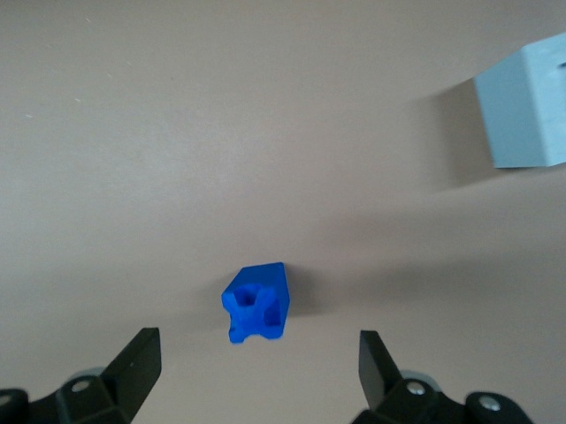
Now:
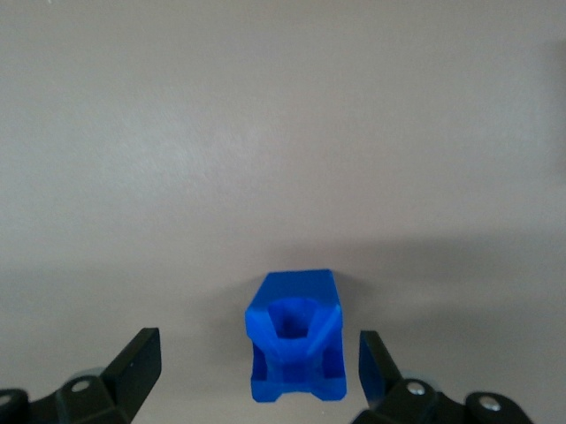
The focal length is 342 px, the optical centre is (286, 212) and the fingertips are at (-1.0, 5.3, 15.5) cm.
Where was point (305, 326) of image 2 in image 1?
[256, 299]
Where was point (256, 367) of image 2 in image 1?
[230, 324]
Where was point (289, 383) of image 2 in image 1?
[246, 330]
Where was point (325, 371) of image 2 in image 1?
[267, 322]
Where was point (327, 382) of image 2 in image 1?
[270, 329]
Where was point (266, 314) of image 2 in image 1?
[232, 294]
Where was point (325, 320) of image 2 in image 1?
[266, 295]
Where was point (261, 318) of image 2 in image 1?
[230, 297]
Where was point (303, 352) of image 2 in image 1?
[254, 313]
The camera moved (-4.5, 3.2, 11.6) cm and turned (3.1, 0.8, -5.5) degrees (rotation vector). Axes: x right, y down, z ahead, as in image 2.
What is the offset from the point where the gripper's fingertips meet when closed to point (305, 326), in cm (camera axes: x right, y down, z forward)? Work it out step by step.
Match in image 1: (256, 299)
Lens distortion: small
Without the rotation = (256, 299) rotated by (-3.1, -0.8, 5.5) degrees = (241, 316)
Shift in x = 241 − 305 = -64 px
Pixels from centre = 241 − 286 = -45 px
Depth = (focal length × move right − pixels from centre × move ahead) ÷ shift = (342 × (-4.5) − (-45) × 11.6) ÷ (-64) = (-1539 − (-522)) ÷ (-64) = -1017 ÷ (-64) = 15.9 cm
Right of the camera = (x − centre x) × depth ÷ focal length = (305 − 286) × 15.9 ÷ 342 = 0.9 cm
Down from the camera = (y − centre y) × depth ÷ focal length = (326 − 212) × 15.9 ÷ 342 = 5.3 cm
Offset = (right, down, depth) − fingertips = (0.9, 5.3, 15.9) − (-1.0, 5.3, 15.5) = (1.9, 0.0, 0.4) cm
Between the fingers? yes
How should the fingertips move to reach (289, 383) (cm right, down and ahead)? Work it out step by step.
Match in image 1: (246, 330)
Lens distortion: small
Without the rotation = (246, 330) rotated by (-3.1, -0.8, 5.5) degrees = (228, 347)
Shift in x = 228 − 289 = -61 px
Pixels from centre = 228 − 286 = -58 px
Depth = (focal length × move right − pixels from centre × move ahead) ÷ shift = (342 × (-4.5) − (-58) × 11.6) ÷ (-61) = (-1539 − (-672.8)) ÷ (-61) = -866.2 ÷ (-61) = 14.2 cm
Right of the camera = (x − centre x) × depth ÷ focal length = (289 − 286) × 14.2 ÷ 342 = 0.1 cm
Down from the camera = (y − centre y) × depth ÷ focal length = (383 − 212) × 14.2 ÷ 342 = 7.1 cm
Offset = (right, down, depth) − fingertips = (0.1, 7.1, 14.2) − (-1.0, 5.3, 15.5) = (1.1, 1.8, -1.3) cm
Between the fingers? maybe
